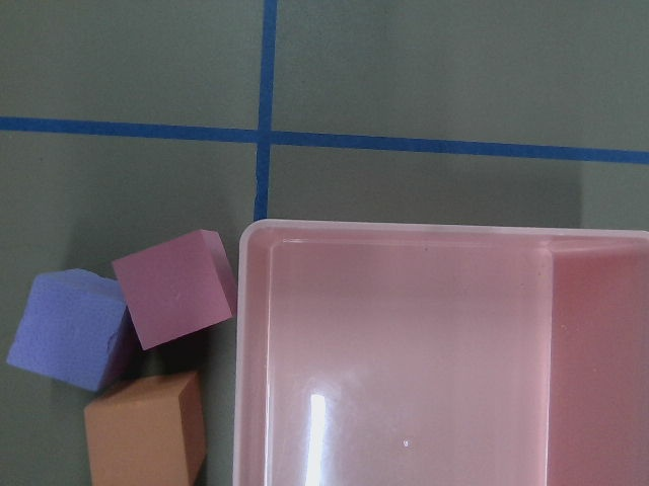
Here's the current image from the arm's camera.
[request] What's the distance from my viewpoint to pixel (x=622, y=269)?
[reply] About 0.30m.
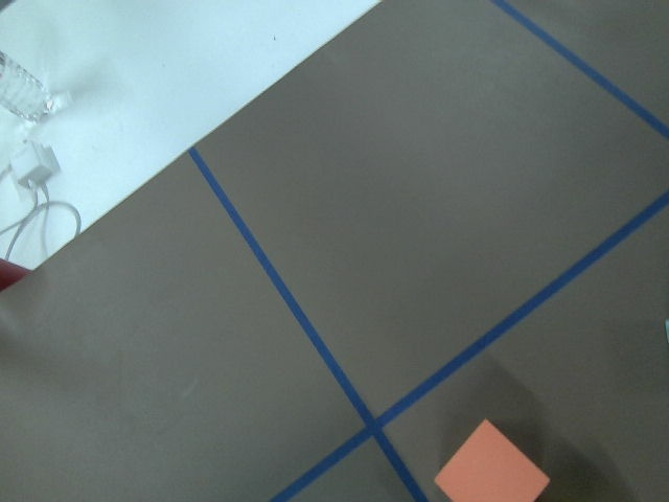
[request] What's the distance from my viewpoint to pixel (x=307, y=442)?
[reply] About 0.46m.
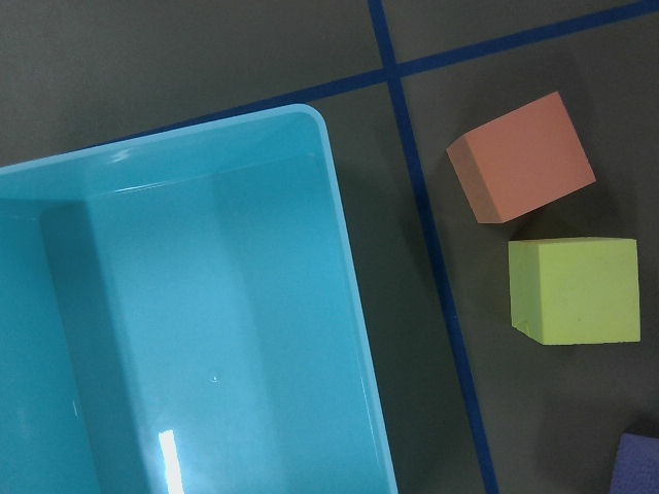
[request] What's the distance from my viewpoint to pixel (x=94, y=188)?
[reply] About 0.33m.
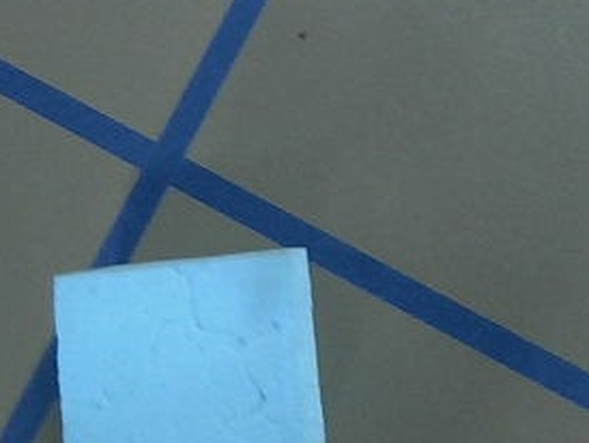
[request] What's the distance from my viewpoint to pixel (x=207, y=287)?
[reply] About 0.25m.
